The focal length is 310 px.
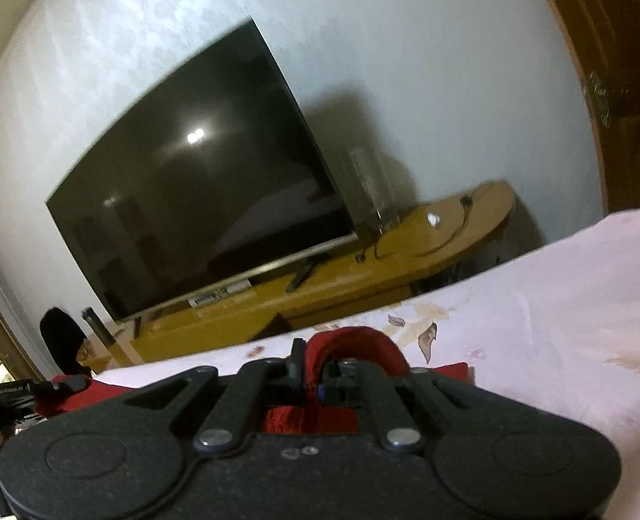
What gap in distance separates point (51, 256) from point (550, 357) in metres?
2.329

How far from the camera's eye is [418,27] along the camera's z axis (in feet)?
2.610

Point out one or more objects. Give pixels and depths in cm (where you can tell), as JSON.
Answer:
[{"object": "large dark television", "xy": [200, 195], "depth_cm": 89.6}, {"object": "red garment", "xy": [362, 349]}, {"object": "dark chair", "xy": [63, 340], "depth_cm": 171.1}, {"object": "low wooden stand", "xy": [362, 272], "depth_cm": 80.7}]

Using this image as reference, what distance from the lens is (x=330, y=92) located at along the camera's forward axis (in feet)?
3.119

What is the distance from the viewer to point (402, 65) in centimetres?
87.0

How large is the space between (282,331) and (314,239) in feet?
0.903

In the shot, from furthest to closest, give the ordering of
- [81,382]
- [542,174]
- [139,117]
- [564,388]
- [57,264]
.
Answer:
[57,264], [542,174], [139,117], [81,382], [564,388]

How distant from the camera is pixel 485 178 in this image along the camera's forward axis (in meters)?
0.975

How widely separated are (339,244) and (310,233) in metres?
0.087

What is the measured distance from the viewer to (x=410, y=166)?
1.014m

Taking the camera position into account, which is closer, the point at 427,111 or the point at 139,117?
the point at 139,117

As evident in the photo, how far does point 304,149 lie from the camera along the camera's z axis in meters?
0.792

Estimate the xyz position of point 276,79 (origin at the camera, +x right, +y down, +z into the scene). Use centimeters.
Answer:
(-10.9, -46.5, 71.7)

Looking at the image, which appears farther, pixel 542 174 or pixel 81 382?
pixel 542 174

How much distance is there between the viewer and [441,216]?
0.877m

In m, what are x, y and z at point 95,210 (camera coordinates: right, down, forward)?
(-0.852, -0.198, 0.980)

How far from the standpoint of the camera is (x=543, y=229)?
0.993 meters

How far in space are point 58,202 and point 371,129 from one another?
4.230ft
